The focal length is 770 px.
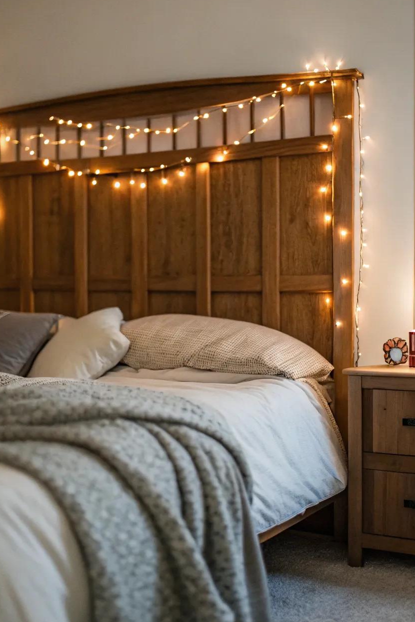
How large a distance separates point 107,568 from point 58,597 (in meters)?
0.10

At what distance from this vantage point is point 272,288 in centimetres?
312

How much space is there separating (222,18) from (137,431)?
2198 mm

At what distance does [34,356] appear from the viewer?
312 centimetres

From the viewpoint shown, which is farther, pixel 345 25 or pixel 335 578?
pixel 345 25

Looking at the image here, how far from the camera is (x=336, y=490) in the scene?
2.69m

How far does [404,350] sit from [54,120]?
1.98m

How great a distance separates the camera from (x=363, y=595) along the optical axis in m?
2.37

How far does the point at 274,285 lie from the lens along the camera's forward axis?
3114mm

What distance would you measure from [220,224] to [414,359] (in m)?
1.00

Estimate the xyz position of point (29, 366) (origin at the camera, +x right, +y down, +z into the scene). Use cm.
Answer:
(-72, 23, 309)

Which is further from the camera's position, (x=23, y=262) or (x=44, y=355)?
(x=23, y=262)

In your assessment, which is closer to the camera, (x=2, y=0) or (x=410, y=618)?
(x=410, y=618)

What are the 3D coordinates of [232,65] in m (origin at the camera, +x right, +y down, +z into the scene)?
(0.11, -1.06, 3.26)

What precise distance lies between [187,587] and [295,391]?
120 centimetres

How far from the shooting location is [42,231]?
3.69 metres

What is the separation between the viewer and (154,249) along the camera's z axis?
3.40 m

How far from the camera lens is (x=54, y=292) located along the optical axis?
367 centimetres

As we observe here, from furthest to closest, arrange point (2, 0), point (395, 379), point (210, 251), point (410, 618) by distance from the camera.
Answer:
1. point (2, 0)
2. point (210, 251)
3. point (395, 379)
4. point (410, 618)

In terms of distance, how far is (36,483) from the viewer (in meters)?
1.48

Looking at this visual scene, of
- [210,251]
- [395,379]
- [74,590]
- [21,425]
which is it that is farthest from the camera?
[210,251]

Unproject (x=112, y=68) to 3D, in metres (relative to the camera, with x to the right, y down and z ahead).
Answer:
(-0.45, -1.14, 3.55)

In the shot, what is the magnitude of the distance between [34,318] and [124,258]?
1.72 feet
